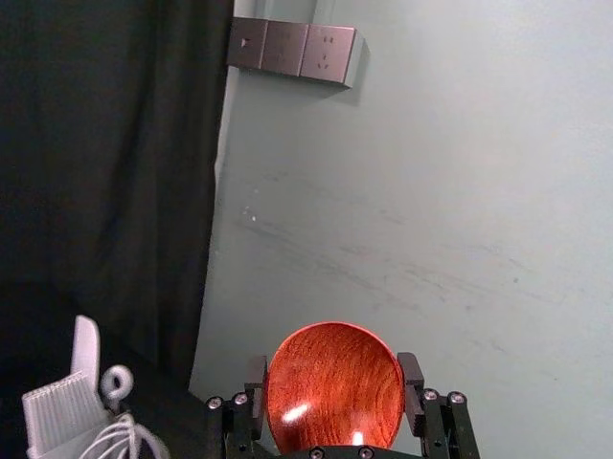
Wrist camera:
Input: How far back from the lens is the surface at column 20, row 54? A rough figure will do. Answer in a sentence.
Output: Along the camera's viewing axis, the surface at column 20, row 54 is 56 cm out.
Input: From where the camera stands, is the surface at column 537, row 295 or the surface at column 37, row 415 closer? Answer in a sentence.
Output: Between the surface at column 537, row 295 and the surface at column 37, row 415, the one closer to the camera is the surface at column 37, row 415.
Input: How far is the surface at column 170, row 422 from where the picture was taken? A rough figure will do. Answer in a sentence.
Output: Measured from the camera, the surface at column 170, row 422 is 49 cm away.
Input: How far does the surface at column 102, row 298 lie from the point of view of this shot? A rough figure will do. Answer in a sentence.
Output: The distance from the camera to the surface at column 102, row 298 is 80 cm.
